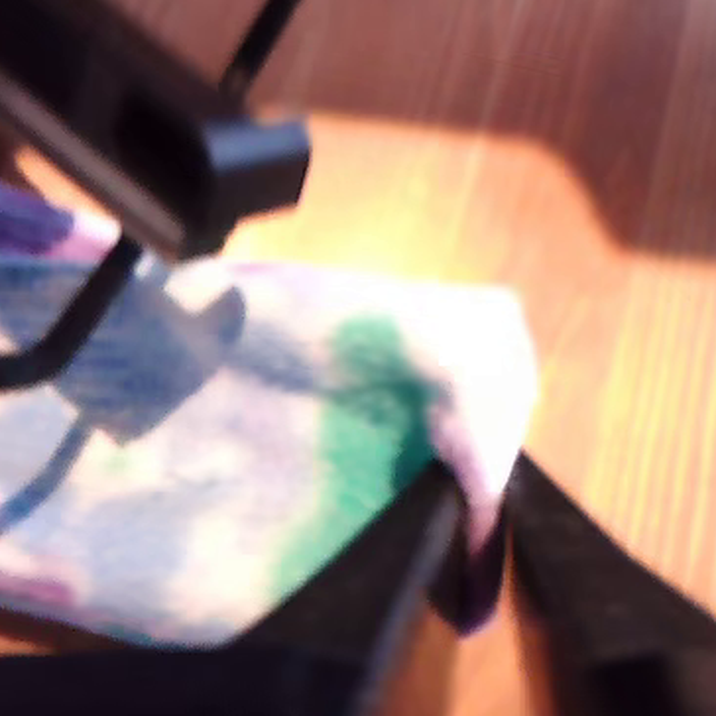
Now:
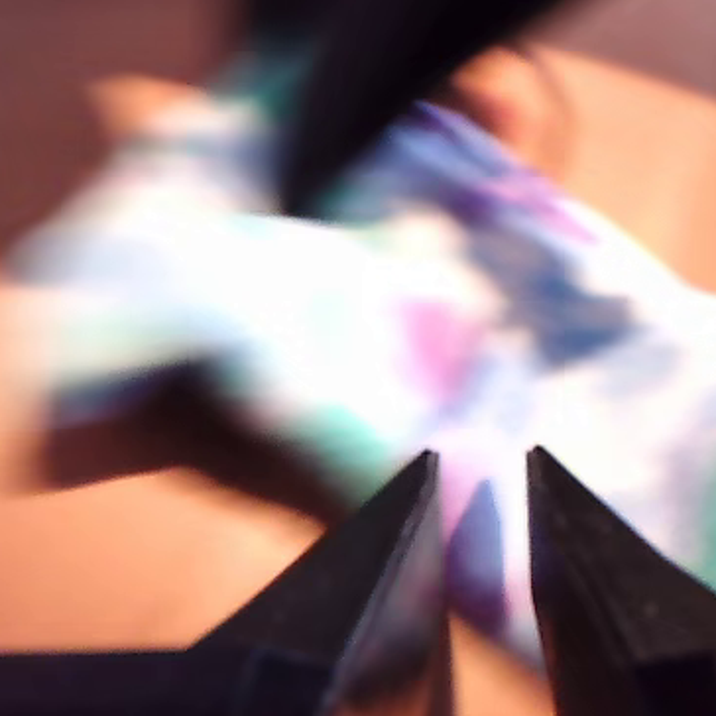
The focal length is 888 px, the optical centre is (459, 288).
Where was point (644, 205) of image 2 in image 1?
hidden
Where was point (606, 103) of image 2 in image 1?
hidden
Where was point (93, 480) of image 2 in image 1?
out of view
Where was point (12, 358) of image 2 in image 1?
out of view
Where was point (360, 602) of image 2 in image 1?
on the gripper
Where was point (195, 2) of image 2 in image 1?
out of view
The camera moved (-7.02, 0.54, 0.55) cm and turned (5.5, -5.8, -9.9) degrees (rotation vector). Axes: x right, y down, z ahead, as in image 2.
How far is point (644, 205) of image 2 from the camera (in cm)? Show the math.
Same point in image 1: hidden, so can't triangulate
Estimated depth ≈ 19.6 cm
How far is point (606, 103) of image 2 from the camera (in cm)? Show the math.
Same point in image 1: hidden, so can't triangulate
Estimated depth ≈ 20.2 cm
